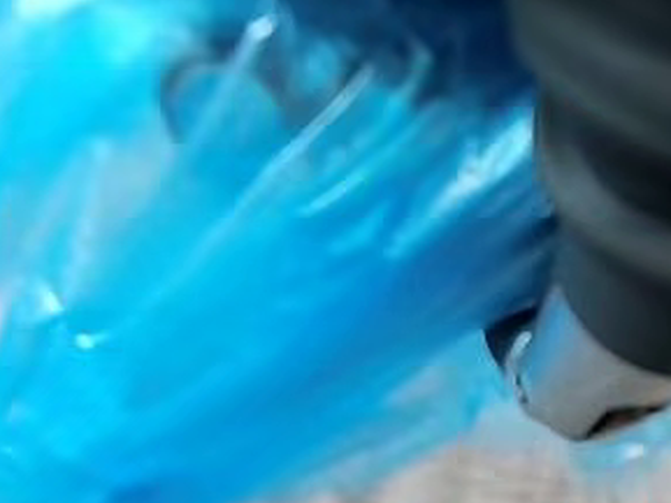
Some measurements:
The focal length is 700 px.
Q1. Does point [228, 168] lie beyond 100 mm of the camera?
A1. No

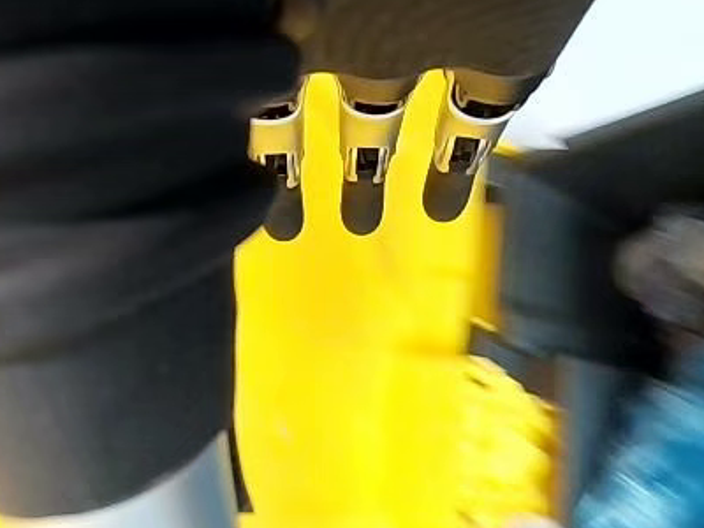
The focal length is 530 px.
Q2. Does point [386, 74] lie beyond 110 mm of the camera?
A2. No

